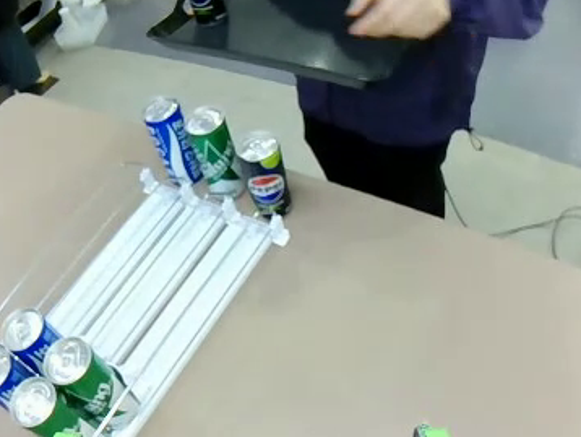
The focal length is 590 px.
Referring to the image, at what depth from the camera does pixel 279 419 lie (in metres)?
0.60

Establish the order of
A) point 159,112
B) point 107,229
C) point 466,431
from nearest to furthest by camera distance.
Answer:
point 466,431 < point 159,112 < point 107,229

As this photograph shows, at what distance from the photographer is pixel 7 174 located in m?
0.95

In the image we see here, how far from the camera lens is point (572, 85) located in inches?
83.09

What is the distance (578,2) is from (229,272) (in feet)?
8.24

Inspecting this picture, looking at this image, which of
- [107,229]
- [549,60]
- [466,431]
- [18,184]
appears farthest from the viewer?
[549,60]

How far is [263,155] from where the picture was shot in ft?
2.29

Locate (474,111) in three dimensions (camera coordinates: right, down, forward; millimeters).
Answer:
(678, -399, 2086)

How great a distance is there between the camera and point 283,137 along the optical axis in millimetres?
2142

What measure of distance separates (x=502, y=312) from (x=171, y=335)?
0.39 metres

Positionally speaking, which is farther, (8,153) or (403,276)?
(8,153)

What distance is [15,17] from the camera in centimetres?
224.0

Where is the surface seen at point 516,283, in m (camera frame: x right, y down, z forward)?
(0.266, 0.073, 0.656)

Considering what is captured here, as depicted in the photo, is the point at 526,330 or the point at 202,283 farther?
the point at 202,283

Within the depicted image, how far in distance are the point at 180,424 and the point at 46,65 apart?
2671 millimetres

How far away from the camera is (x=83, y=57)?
9.125ft

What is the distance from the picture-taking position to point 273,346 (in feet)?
2.17

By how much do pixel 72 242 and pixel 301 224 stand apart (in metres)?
0.33

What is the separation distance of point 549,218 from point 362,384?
53.81 inches

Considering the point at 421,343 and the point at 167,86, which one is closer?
the point at 421,343

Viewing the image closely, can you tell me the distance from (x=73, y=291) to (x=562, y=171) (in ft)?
5.45

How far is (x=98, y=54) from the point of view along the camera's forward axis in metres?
2.77

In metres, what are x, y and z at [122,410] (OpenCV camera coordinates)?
(-0.187, 0.213, 0.616)
